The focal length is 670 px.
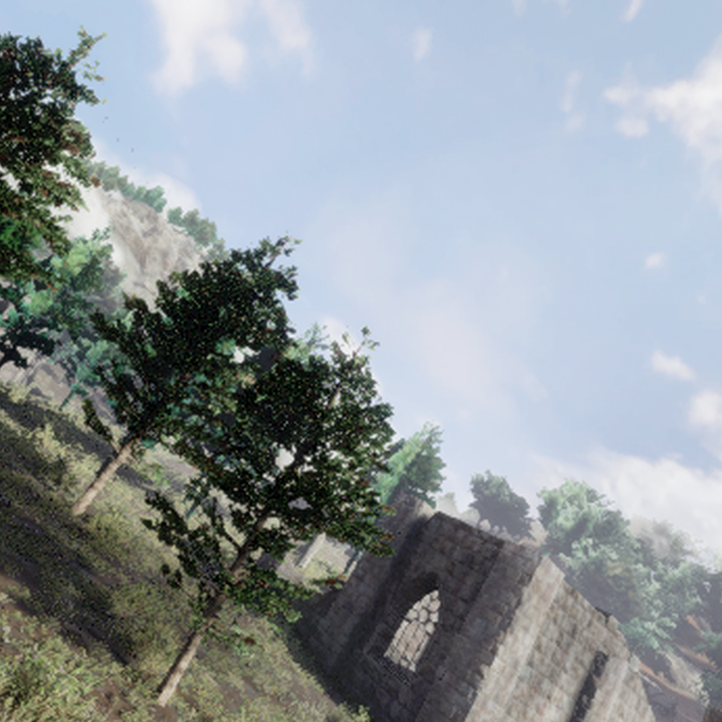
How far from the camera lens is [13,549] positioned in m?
14.6

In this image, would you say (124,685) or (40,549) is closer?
(124,685)

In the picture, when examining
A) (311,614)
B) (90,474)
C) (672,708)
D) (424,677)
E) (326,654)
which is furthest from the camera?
(672,708)

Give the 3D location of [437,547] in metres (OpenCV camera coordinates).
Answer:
(2.25, 5.88, 22.96)

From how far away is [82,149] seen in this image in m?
16.7

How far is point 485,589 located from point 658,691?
194ft

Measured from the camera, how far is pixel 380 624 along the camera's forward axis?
2251 centimetres

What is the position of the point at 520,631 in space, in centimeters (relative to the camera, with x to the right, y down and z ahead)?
(418, 727, 2005)

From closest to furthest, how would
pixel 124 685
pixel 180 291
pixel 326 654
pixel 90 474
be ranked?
pixel 124 685
pixel 326 654
pixel 90 474
pixel 180 291

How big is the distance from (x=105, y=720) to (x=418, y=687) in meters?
11.8

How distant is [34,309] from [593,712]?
31.0 metres

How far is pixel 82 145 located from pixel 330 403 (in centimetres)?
889

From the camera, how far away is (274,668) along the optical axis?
1877cm

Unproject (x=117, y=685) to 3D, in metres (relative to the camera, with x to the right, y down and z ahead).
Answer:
(-4.43, 5.72, 12.18)

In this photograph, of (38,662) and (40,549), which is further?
(40,549)

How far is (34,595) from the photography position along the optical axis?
13362mm

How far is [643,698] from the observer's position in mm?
25437

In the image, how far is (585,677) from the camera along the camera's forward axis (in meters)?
23.0

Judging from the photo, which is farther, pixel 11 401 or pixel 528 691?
pixel 11 401

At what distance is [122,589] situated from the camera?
53.9 feet

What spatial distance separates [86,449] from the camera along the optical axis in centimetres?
3517

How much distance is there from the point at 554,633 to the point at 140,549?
12.8 m

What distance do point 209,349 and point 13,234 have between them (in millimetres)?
12714
